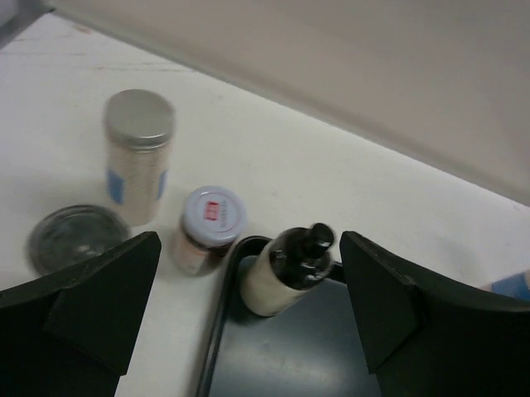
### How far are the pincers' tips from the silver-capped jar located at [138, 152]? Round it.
17 cm

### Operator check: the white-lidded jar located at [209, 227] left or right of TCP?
Left

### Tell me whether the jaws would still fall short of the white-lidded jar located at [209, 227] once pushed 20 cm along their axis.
No

